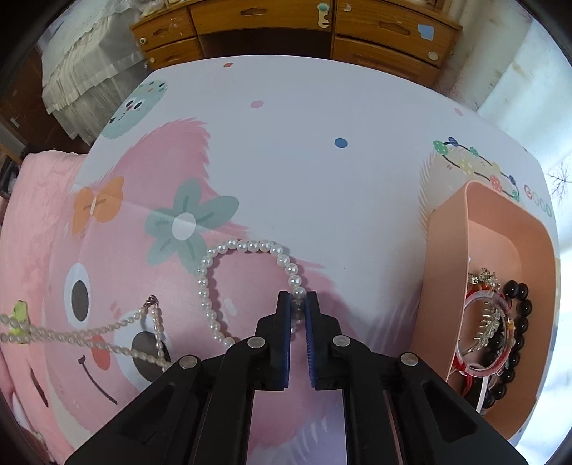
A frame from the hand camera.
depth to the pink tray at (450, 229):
11 centimetres
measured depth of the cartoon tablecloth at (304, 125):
17 centimetres
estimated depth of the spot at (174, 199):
16 centimetres
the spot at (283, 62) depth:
21 centimetres
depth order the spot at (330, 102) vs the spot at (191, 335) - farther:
the spot at (330, 102)
